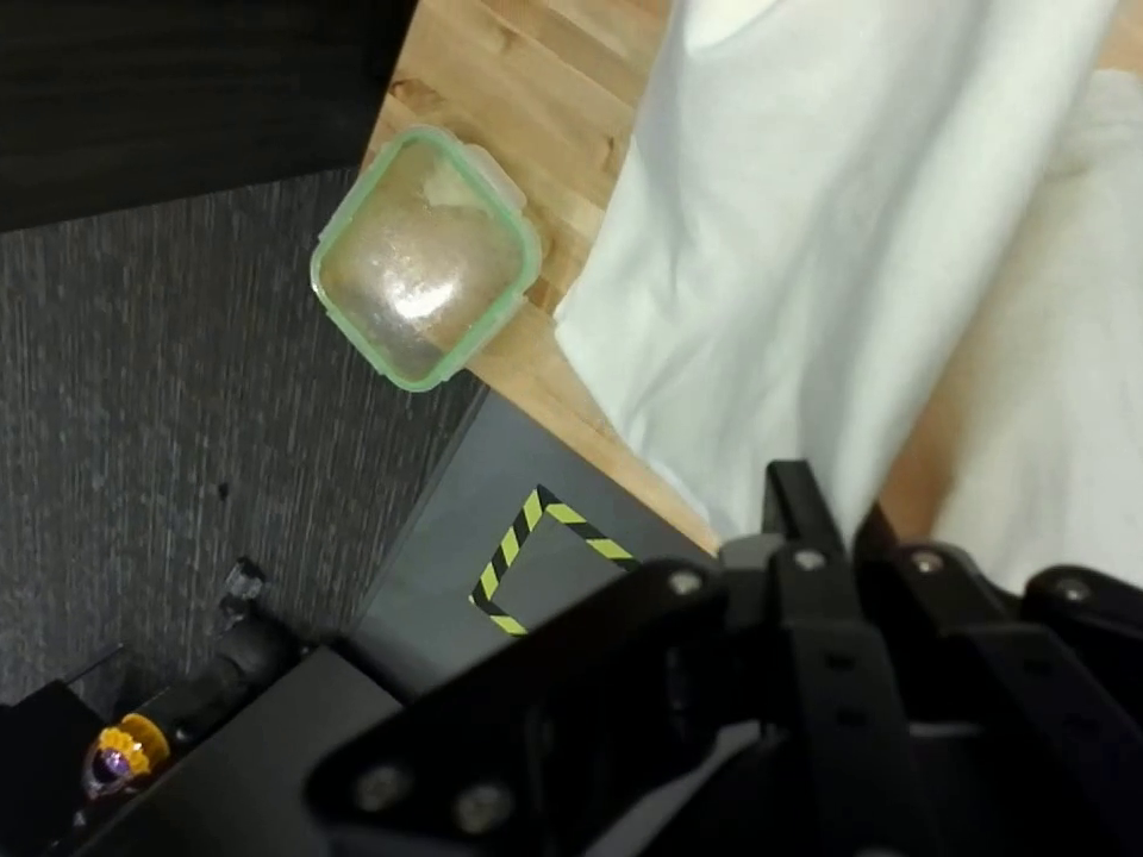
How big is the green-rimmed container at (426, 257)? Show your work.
True size ≈ 16.1 cm
Opposite edges: (355, 183), (500, 329)
Apparent size = sqrt((500 - 355)^2 + (329 - 183)^2) = 206 px
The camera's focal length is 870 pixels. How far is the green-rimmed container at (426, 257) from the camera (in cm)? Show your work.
Depth = focal length * true size / apparent size = 870 * 16.1 / 206 = 68.0 cm
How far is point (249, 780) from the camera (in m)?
2.320
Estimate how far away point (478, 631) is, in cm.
239.6
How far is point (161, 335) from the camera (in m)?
2.419
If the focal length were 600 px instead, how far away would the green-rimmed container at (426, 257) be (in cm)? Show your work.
Depth = focal length * true size / apparent size = 600 * 16.1 / 206 = 46.9 cm
